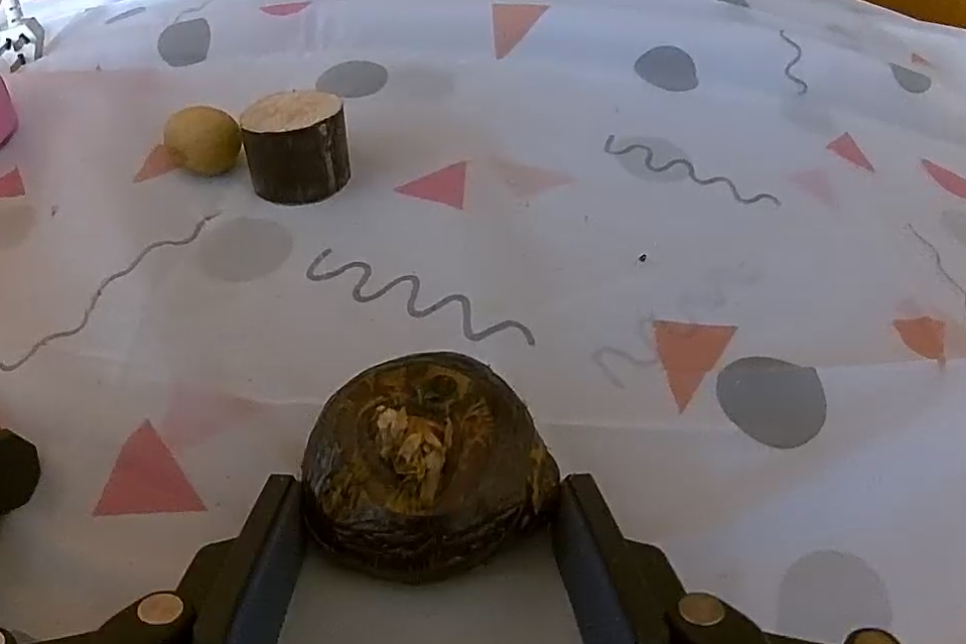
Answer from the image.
Input: Is a leftward move in the image the correct choice for getting from the tan round fruit @ x=197, y=137 to the dark brown fruit @ x=427, y=465? Format: JSON
Output: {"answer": "no"}
Input: A tool is carried from the dark brown fruit @ x=427, y=465 straight over to the tan round fruit @ x=197, y=137. Does it head right or left in the picture? Format: JSON
Output: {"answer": "left"}
Input: If a horizontal line swept up the image from its bottom edge, which would it touch first, the dark brown fruit @ x=427, y=465 or the tan round fruit @ x=197, y=137? Format: JSON
Output: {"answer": "the dark brown fruit"}
